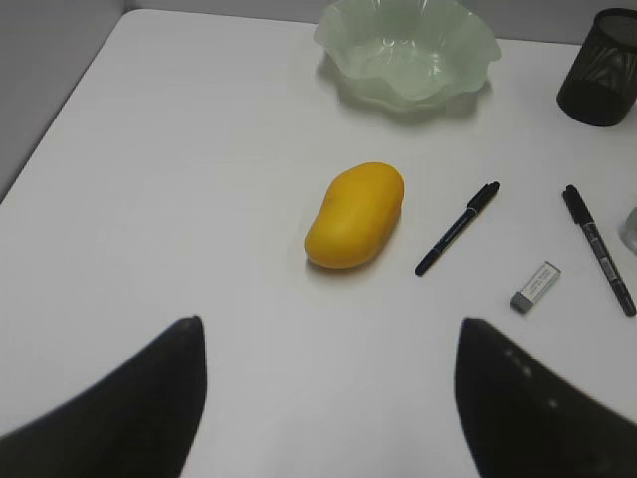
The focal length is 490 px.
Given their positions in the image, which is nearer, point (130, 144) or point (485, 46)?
point (130, 144)

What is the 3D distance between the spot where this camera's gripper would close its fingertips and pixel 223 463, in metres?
0.246

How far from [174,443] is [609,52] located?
570mm

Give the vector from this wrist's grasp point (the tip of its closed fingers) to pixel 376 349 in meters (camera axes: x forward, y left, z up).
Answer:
(0.257, -0.042, -0.067)

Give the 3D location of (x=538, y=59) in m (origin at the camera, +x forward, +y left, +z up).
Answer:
(0.647, -0.288, 0.212)

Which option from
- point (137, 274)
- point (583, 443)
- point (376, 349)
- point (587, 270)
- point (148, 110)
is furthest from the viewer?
point (148, 110)

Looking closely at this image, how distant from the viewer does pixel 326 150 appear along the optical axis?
1.683ft

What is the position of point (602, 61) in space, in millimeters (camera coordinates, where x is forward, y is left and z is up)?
(521, -299, 168)

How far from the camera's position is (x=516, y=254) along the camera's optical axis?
0.443m

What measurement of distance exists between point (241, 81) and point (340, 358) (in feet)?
1.172

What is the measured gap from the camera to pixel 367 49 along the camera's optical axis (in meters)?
0.620

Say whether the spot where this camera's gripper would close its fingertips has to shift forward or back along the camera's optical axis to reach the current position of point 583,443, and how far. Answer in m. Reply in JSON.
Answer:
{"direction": "back", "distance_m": 0.052}

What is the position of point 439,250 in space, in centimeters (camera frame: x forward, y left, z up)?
(43.2, -10.6, -2.6)

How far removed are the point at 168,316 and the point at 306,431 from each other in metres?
0.137

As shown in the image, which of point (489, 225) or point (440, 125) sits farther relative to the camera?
point (440, 125)

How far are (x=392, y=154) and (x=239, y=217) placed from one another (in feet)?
0.580

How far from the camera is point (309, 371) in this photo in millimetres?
363

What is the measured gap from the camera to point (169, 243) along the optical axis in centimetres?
42.7

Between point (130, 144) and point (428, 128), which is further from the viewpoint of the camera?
point (428, 128)

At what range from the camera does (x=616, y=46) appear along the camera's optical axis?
1.650 feet

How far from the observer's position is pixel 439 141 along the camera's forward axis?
53.3 cm

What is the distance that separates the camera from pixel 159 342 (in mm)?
103

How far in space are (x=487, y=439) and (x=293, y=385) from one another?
272 mm

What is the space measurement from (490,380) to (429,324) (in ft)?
1.001

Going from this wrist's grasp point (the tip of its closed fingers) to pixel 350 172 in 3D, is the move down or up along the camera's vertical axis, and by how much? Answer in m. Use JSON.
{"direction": "up", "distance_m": 0.075}

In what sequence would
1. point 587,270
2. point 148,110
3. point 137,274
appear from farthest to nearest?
1. point 148,110
2. point 587,270
3. point 137,274

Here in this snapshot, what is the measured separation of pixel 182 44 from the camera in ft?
2.033
